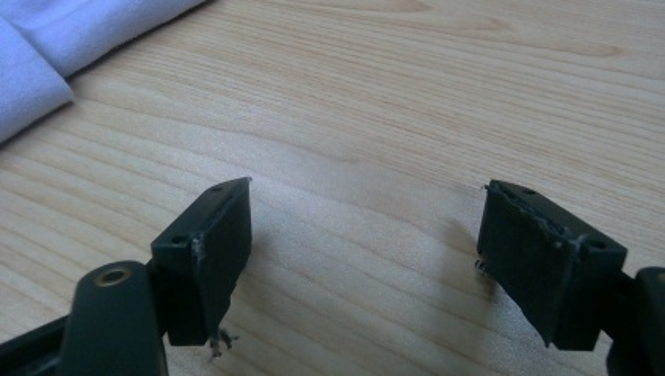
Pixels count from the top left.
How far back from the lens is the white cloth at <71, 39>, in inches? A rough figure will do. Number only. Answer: 5
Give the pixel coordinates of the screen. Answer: no screen visible
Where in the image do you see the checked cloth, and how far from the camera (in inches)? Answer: can't see any checked cloth
